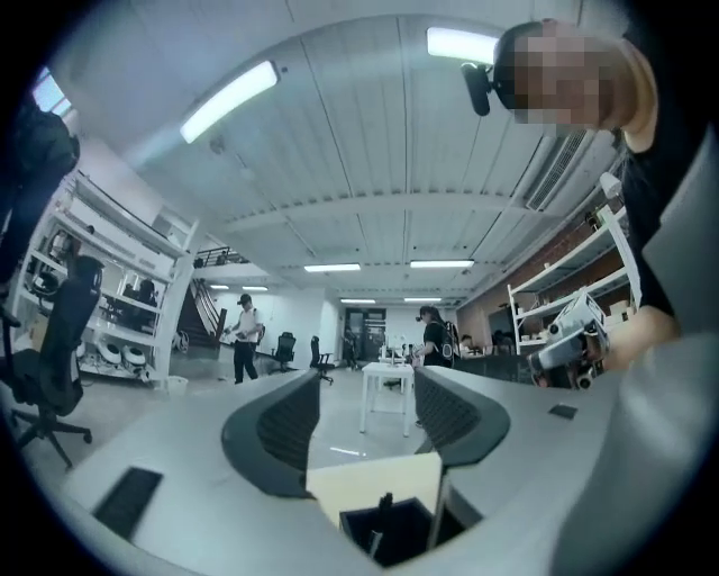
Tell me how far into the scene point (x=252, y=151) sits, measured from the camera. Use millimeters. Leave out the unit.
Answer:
1443
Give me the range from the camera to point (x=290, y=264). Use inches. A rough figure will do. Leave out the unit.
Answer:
167
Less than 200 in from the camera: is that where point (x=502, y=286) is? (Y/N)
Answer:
Y
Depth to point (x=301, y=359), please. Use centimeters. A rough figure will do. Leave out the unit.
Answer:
445
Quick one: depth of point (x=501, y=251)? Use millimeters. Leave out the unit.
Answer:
3018
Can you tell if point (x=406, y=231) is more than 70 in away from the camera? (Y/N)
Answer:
Y
